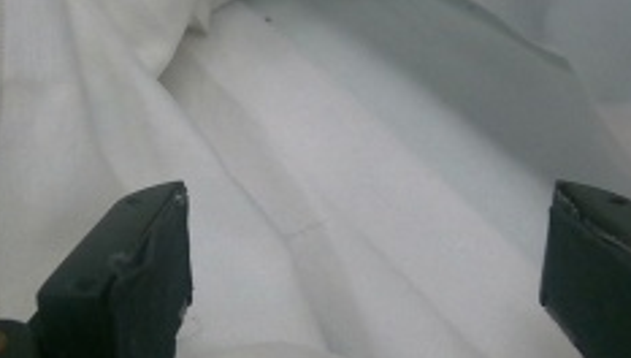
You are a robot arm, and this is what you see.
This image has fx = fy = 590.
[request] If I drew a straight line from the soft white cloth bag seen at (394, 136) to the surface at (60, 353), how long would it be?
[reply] About 17.0 cm
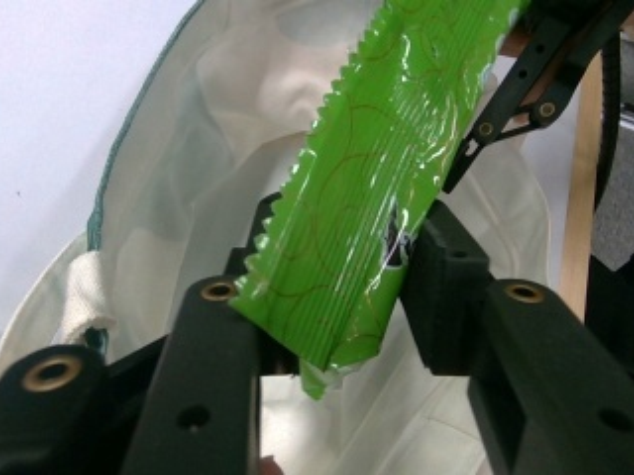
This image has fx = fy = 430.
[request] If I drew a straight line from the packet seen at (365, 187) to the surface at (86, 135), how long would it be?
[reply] About 29.7 cm
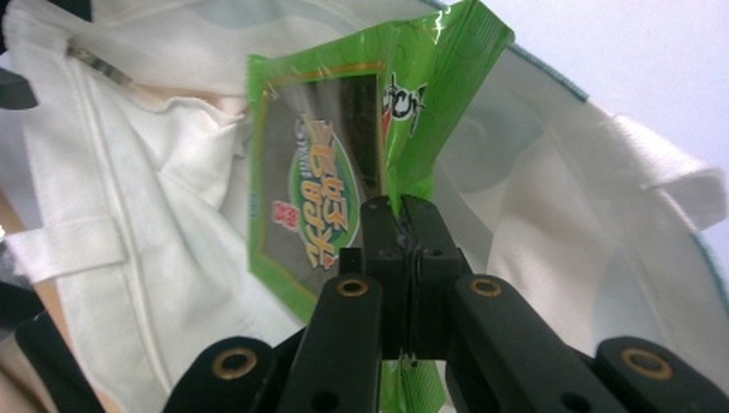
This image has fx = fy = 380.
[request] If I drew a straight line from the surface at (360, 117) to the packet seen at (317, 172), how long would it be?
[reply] About 4.0 cm
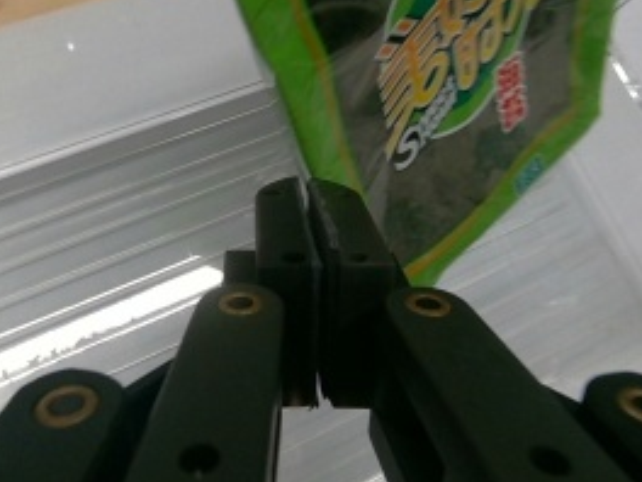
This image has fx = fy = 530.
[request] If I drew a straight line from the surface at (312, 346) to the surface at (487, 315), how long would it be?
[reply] About 11.2 cm
